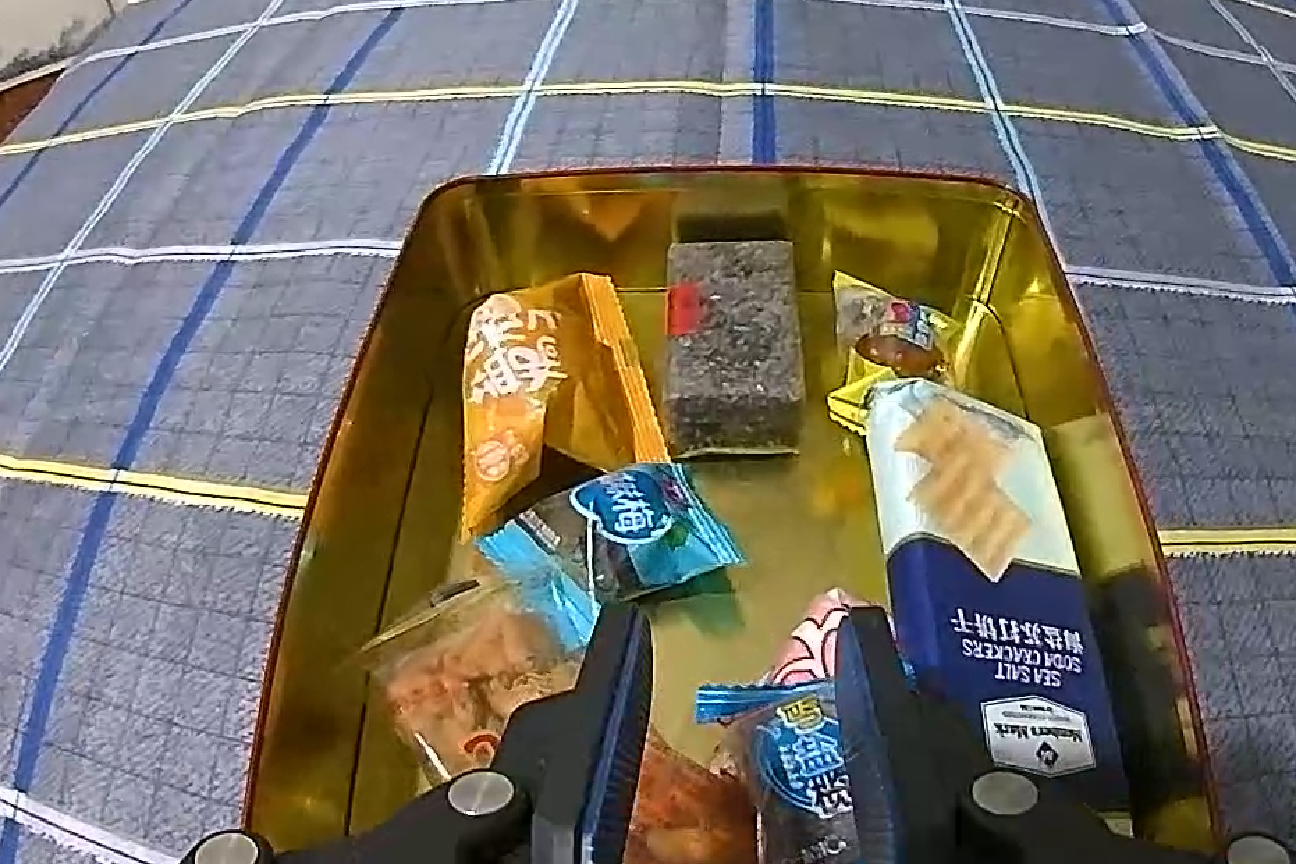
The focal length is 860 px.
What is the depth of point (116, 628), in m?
0.190
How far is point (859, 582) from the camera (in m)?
0.212
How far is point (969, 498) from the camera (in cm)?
19.1
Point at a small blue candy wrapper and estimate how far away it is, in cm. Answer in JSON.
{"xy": [801, 824], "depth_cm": 13.4}
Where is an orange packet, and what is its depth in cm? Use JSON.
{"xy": [536, 386], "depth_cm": 20.2}
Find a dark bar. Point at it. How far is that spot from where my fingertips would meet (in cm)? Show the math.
Where the fingertips would meet: pixel (745, 637), depth ≈ 13.1 cm
Dark bar: pixel (734, 344), depth ≈ 22.4 cm
Forward = object depth - fingertip depth = 22.4 - 13.1 = 9.3 cm
Right of the fingertips ≈ -0.3 cm
Down from the fingertips ≈ -5.3 cm
Distance = √(forward² + right² + down²) = √(9.3² + (-0.3)² + (-5.3)²) = 10.7 cm
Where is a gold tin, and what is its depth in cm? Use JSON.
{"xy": [362, 413], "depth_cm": 18.7}
